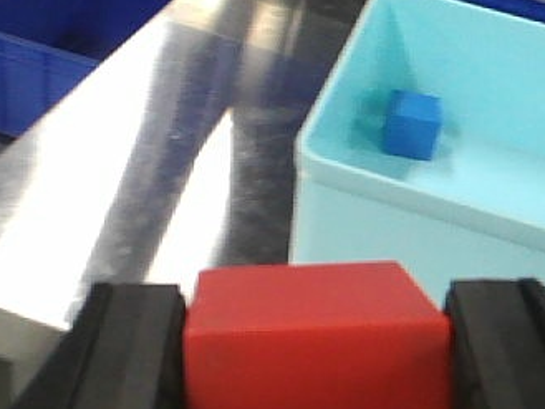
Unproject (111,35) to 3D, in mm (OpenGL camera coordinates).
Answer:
(-272, 286, -1372)

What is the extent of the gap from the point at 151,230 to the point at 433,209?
0.174 m

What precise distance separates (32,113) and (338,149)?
711 mm

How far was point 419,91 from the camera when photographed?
59.6cm

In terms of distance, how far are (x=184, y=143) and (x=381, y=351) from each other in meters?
0.456

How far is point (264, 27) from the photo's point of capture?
69.5 cm

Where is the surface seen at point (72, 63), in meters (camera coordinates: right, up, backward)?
(-0.260, 0.183, -1.060)

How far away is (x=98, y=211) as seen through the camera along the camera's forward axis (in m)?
0.486

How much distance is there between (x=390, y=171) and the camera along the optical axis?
0.555m

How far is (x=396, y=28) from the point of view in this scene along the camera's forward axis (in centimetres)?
57.5

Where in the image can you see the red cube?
[315, 398]

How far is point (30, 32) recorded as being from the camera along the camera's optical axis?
1.257 m

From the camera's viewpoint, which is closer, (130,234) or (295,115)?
(130,234)

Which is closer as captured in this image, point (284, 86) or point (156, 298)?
point (156, 298)

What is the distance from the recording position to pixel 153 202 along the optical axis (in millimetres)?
499

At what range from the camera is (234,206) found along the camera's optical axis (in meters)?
0.507

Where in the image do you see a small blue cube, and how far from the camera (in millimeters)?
(411, 121), 548 millimeters

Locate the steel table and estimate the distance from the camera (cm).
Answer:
(138, 166), 52.5 cm

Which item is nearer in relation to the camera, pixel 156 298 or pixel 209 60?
pixel 156 298

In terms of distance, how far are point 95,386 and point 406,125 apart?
1.568 feet
